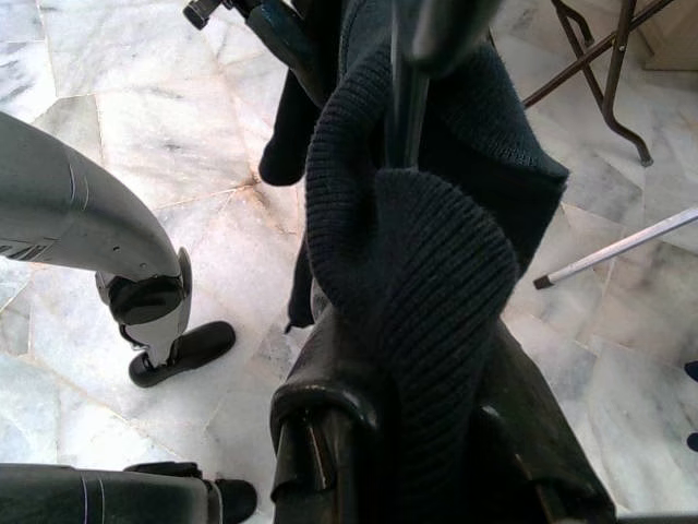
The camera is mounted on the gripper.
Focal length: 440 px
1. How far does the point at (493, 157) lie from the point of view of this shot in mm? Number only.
81
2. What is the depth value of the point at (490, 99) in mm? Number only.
78
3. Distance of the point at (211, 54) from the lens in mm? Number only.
1068
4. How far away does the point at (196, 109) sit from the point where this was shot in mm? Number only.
993
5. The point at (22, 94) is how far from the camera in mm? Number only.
961
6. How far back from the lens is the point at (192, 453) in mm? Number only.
736
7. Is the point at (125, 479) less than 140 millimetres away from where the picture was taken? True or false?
False
